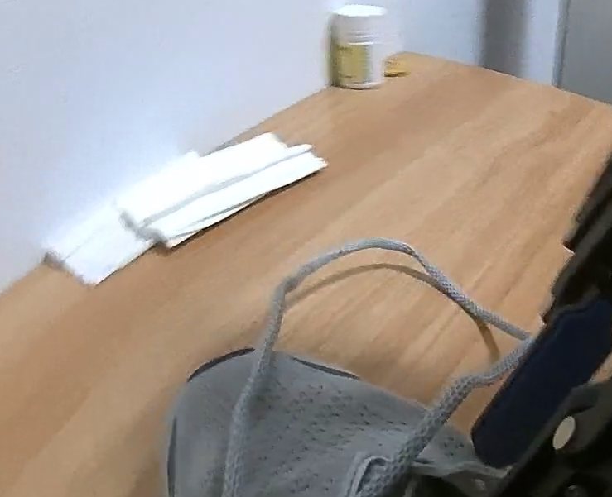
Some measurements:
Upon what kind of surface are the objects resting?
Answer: A light brown wood-grain tabletop.
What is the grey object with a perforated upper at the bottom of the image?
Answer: It is a grey shoe with a lace.
Of the small white jar @ (358, 46) and point (410, 380), which sits deeper in the scene?
Answer: The small white jar @ (358, 46).
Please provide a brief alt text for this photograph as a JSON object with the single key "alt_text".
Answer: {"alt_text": "A robotic gripper beside a grey laced shoe on a wooden table, with folded white paper and a white container near the wall."}
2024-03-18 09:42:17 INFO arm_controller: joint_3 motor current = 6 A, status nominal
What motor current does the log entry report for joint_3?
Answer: 6 A
